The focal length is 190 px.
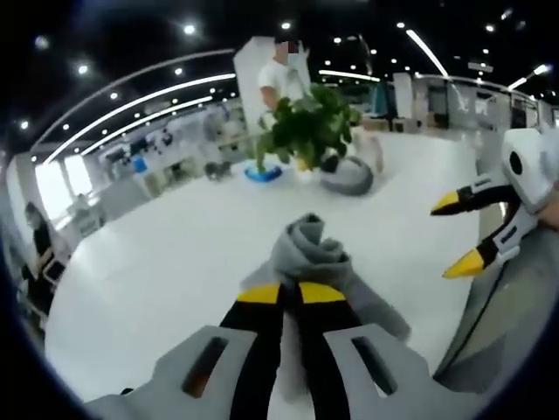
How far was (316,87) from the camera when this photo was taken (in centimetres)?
50.5

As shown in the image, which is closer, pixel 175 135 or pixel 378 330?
pixel 378 330

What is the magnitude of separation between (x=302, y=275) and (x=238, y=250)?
0.31 m

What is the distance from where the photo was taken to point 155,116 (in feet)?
12.75

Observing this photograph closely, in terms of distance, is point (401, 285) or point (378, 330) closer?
point (378, 330)

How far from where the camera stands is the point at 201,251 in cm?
41.5

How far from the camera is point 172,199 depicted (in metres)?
0.82

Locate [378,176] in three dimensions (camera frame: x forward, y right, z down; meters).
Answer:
(0.622, 0.341, -0.107)

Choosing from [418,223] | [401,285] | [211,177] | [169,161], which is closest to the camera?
[401,285]

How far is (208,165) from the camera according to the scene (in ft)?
3.04

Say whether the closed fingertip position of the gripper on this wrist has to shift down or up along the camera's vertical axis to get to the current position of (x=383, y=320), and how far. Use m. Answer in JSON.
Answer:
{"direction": "down", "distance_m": 0.109}

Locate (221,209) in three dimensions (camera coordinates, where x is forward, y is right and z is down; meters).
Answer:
(0.610, -0.222, 0.014)

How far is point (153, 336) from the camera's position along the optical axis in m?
0.20

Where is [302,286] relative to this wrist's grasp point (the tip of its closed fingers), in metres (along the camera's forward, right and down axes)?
(-0.017, 0.013, 0.000)

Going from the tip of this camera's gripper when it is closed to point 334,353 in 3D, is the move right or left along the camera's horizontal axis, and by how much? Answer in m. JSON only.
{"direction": "right", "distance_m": 0.019}

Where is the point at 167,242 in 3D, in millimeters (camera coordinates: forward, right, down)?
(473, -361, 113)

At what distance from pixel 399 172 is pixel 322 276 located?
66.8cm

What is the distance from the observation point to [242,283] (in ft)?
1.02

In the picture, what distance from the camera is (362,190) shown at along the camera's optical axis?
1.639 ft

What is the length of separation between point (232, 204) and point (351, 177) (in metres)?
0.40

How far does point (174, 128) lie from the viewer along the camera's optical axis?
12.972 feet

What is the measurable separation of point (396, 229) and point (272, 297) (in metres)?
0.36

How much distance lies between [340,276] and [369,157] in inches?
20.54

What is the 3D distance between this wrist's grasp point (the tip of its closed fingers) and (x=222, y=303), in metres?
0.22

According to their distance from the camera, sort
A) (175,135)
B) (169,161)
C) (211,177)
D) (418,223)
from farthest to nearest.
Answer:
(175,135), (169,161), (211,177), (418,223)

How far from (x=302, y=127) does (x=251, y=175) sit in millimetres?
367

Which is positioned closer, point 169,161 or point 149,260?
point 149,260
